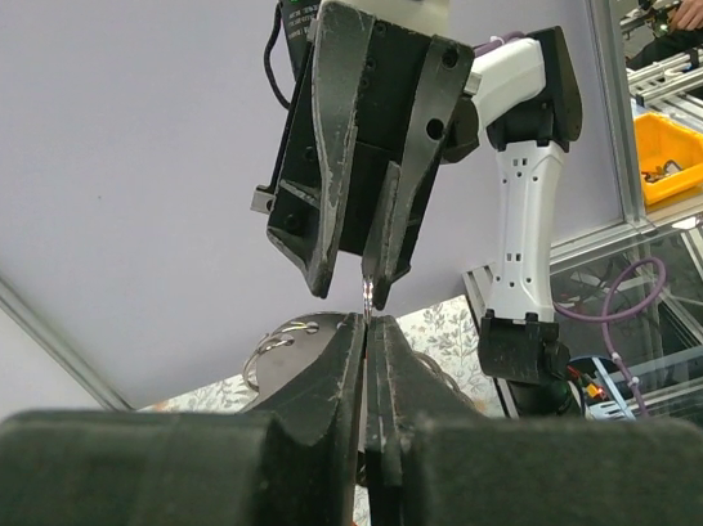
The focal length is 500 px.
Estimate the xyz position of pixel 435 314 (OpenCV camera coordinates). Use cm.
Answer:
(14.0, 8.5, 82.5)

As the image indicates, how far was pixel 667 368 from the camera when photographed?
22.30 inches

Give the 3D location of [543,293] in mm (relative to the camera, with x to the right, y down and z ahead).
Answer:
(202, 33, 514)

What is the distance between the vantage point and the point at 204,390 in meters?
0.931

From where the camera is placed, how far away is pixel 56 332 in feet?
3.070

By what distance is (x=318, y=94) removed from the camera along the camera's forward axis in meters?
0.188

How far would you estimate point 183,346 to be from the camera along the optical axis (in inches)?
37.73

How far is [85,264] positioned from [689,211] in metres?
0.997

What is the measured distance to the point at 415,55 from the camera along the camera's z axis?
20.1cm

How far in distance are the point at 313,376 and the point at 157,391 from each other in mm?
1026

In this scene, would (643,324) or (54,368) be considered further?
(54,368)

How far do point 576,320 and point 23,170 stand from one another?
33.35 inches

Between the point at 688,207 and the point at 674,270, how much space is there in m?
0.158

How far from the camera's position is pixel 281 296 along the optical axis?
89.8 centimetres

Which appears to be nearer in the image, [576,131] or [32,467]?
[32,467]

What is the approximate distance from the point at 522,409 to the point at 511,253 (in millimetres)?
190

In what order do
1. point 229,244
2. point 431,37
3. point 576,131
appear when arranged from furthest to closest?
point 229,244
point 576,131
point 431,37

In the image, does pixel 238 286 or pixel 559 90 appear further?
pixel 238 286

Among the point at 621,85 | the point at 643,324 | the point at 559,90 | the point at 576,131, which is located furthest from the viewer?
the point at 621,85

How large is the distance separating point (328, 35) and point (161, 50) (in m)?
0.586

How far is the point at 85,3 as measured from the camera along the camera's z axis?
25.78 inches

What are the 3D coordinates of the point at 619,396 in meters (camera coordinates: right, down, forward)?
(0.314, 0.157, 0.566)

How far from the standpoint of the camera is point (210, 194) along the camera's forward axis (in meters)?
0.796
